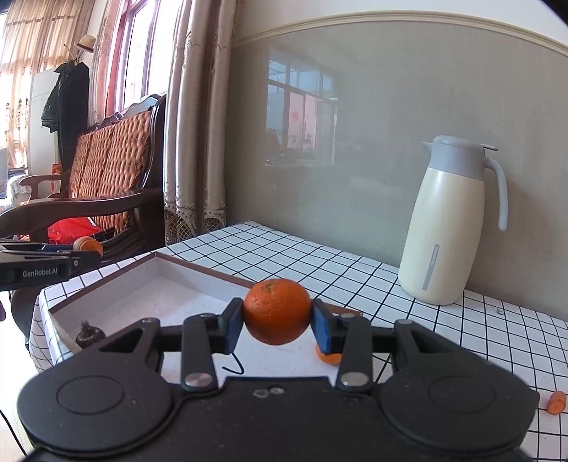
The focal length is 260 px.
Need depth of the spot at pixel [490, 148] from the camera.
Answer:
About 11.7 in from the camera.
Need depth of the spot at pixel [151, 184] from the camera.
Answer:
About 31.1 in from the camera.
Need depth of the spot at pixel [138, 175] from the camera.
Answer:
About 31.3 in from the camera.
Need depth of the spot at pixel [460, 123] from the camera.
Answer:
About 15.0 in from the camera.
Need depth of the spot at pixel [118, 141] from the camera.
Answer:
About 37.2 in from the camera.
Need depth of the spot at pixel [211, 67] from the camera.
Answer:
About 23.8 in from the camera.
